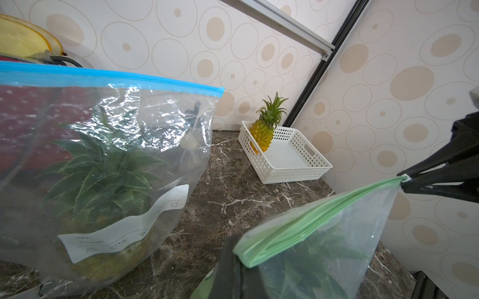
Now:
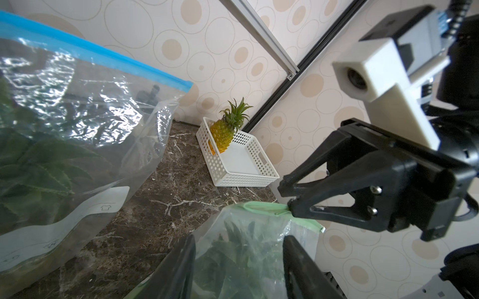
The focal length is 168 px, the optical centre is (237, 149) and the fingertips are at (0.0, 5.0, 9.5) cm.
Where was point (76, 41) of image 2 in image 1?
[140, 77]
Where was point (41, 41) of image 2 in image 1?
[120, 82]
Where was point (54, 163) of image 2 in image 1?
[136, 171]
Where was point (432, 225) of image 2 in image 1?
out of view
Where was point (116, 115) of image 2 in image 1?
[171, 125]
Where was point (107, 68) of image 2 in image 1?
[160, 92]
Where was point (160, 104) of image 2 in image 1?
[200, 112]
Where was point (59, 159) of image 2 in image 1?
[139, 167]
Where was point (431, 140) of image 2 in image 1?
out of view
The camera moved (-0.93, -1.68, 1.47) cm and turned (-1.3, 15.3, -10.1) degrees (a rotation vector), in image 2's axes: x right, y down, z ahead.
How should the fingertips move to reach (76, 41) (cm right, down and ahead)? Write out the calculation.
In image 1: (140, 77)
Lens distortion: small
With the camera's turn undone = (140, 77) rotated by (1.3, -15.3, 10.1) degrees = (85, 32)
Disparity in x = 85 − 76 = 9 px, too small to triangulate
Estimated depth ≈ 10.5 cm
Right of the camera ≈ -10.1 cm
Down from the camera ≈ -6.3 cm
Offset = (right, down, depth) − fingertips = (-10.1, -6.3, 10.5) − (0.0, 5.0, 9.5) = (-10.1, -11.3, 1.0) cm
Between the fingers? no
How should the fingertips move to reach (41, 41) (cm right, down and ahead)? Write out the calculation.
In image 1: (120, 82)
Lens distortion: small
With the camera's turn undone = (120, 82) rotated by (1.3, -15.3, 10.1) degrees = (54, 29)
Disparity in x = 54 − 41 = 13 px
Pixels from centre = 54 − 237 = -183 px
Depth = (focal length × move right − pixels from centre × move ahead) ÷ disparity = (168 × (-0.93) − (-183) × 1.47) ÷ 13 = (-156.24 − (-269.01)) ÷ 13 = 112.77 ÷ 13 = 8.7 cm
Right of the camera ≈ -10.2 cm
Down from the camera ≈ -5.3 cm
Offset = (right, down, depth) − fingertips = (-10.2, -5.3, 8.7) − (0.0, 5.0, 9.5) = (-10.2, -10.3, -0.8) cm
Between the fingers? no
